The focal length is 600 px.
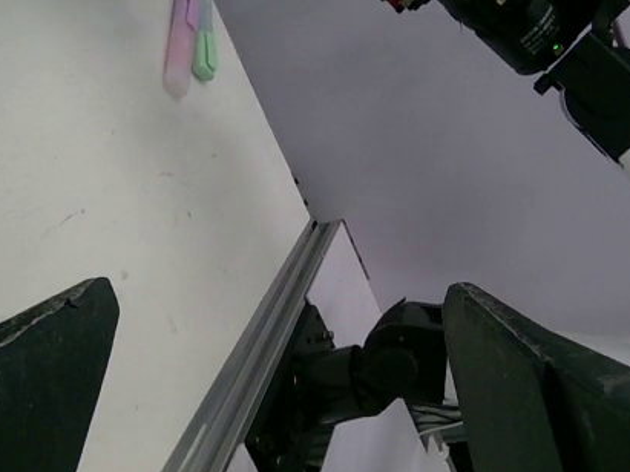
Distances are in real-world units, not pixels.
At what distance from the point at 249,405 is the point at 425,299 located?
0.404 m

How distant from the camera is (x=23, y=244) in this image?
310mm

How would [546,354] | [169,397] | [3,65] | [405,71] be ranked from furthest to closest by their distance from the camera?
1. [405,71]
2. [169,397]
3. [3,65]
4. [546,354]

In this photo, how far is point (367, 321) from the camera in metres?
0.776

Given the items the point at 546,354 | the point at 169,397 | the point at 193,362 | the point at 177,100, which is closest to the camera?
the point at 546,354

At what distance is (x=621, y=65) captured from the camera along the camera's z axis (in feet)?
1.293

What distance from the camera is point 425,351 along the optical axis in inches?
18.44

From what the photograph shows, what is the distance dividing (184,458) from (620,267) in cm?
58.2

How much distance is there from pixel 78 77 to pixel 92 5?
0.230ft

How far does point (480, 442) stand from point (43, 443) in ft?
0.275

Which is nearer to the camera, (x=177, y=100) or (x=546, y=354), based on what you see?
(x=546, y=354)

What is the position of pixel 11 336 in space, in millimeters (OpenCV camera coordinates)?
(-52, 17, 102)

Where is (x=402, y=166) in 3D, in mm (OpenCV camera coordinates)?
(106, -85, 736)

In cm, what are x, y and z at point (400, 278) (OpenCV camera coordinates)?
(11.4, 5.6, 80.7)

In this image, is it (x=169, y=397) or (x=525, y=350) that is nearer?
(x=525, y=350)

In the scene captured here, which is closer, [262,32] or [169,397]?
[169,397]

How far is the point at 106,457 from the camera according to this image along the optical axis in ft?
1.060

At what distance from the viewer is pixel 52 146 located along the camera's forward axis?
1.147 feet

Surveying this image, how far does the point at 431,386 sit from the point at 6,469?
408mm

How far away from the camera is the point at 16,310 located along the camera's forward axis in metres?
0.295

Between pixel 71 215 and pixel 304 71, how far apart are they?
0.422 meters

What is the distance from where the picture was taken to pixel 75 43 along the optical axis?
394mm

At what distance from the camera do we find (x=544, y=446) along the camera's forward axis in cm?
8.9
